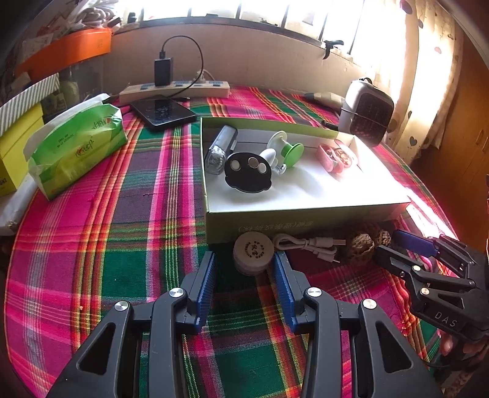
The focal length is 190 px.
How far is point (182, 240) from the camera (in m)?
0.136
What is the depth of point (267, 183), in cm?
17.7
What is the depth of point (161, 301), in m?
0.070
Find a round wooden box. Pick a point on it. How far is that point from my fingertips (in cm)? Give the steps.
Where the fingertips would meet: pixel (244, 257), depth: about 13.1 cm
Round wooden box: pixel (253, 253), depth: about 12.0 cm
Ahead = object depth - fingertip depth = 12.0 - 13.1 = -1.1 cm
Right of the fingertips: about 0.6 cm
Down from the fingertips: about -0.6 cm
Distance = sqrt(ahead^2 + right^2 + down^2) = sqrt((-1.1)^2 + 0.6^2 + (-0.6)^2) = 1.4 cm
